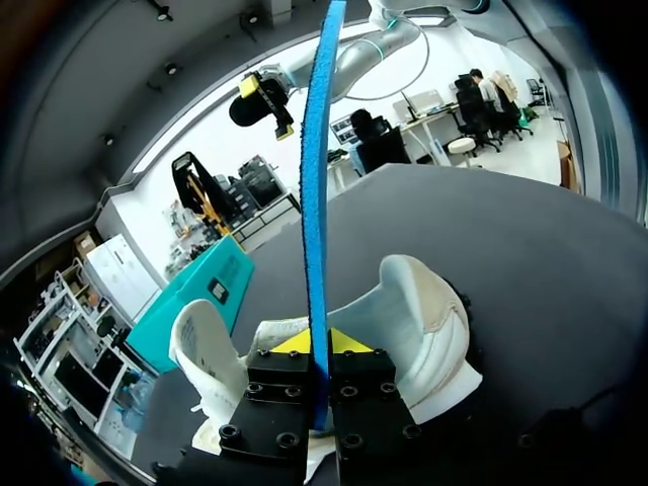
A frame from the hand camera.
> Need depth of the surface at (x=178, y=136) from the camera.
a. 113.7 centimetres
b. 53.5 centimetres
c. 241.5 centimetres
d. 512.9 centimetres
c. 241.5 centimetres
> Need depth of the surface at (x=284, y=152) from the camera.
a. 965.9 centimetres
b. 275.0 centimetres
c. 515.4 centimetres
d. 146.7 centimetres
b. 275.0 centimetres
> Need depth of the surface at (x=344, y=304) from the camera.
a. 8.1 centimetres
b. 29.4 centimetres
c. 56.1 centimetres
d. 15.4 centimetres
b. 29.4 centimetres
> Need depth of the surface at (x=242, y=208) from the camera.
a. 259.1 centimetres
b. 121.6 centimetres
a. 259.1 centimetres
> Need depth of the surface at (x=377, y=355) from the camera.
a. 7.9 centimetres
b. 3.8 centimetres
a. 7.9 centimetres
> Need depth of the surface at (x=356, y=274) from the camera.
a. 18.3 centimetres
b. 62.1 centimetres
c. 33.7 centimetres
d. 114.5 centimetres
c. 33.7 centimetres
